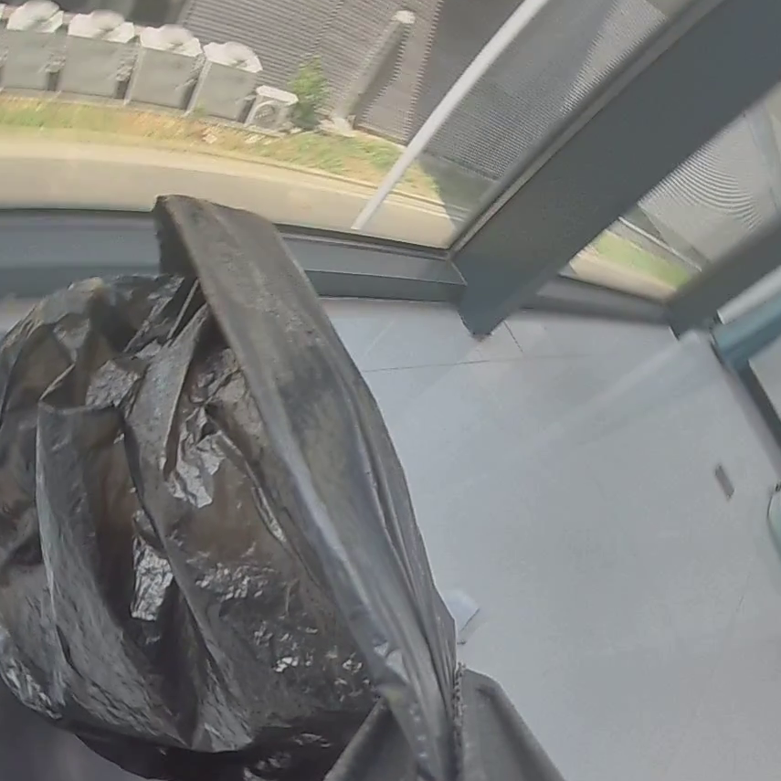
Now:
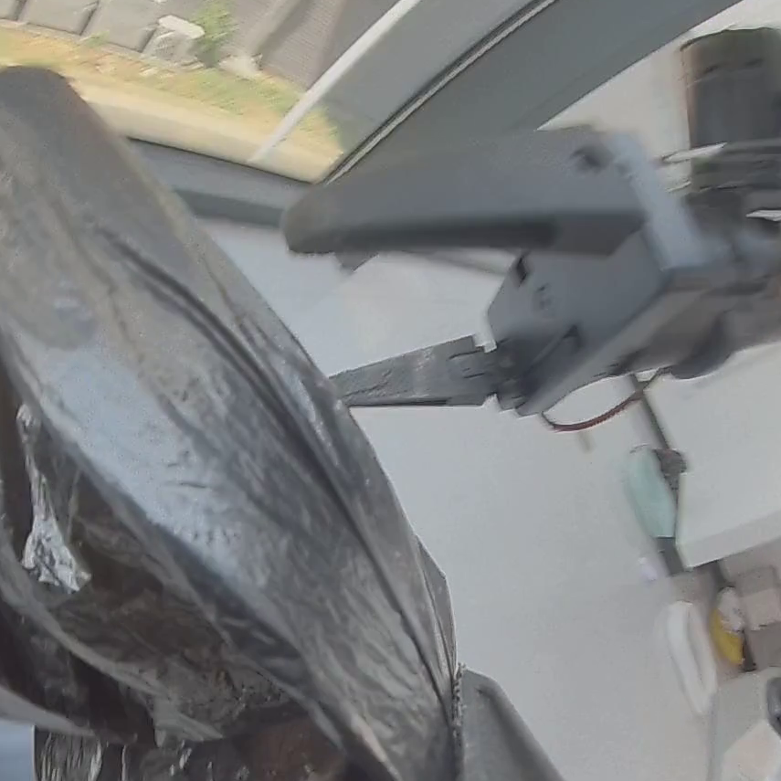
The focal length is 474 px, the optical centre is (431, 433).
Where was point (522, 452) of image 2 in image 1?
[663, 500]
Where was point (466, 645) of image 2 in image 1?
[619, 719]
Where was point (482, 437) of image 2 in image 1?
[621, 486]
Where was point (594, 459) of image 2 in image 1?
[736, 502]
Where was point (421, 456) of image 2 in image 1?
[561, 512]
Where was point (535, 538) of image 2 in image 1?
[684, 596]
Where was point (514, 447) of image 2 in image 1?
[654, 494]
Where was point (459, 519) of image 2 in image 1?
[610, 584]
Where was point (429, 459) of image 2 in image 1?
[570, 513]
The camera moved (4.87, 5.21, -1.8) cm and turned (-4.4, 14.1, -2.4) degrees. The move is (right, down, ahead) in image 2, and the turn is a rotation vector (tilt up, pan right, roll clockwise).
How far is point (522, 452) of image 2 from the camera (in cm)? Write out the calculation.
Match in image 1: (663, 500)
Lens distortion: too large to triangulate
Depth: about 120.4 cm
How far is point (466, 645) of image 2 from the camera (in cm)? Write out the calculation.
Match in image 1: (619, 719)
Lens distortion: too large to triangulate
Depth: about 73.5 cm
